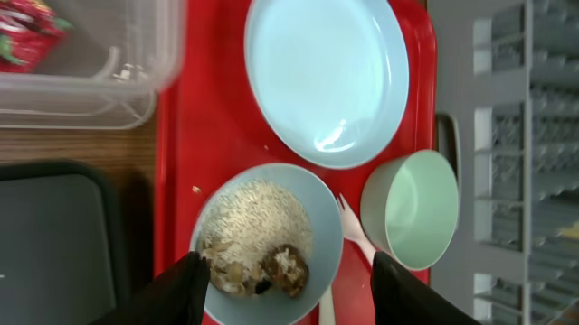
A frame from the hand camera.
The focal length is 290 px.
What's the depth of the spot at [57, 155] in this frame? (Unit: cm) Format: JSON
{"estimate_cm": 17.7}
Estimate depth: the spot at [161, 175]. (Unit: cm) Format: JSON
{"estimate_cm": 19.5}
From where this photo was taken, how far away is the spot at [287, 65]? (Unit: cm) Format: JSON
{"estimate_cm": 25.4}
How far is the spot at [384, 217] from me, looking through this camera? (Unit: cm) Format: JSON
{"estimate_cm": 26.8}
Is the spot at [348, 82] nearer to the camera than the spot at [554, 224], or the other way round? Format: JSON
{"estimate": "spot at [348, 82]"}
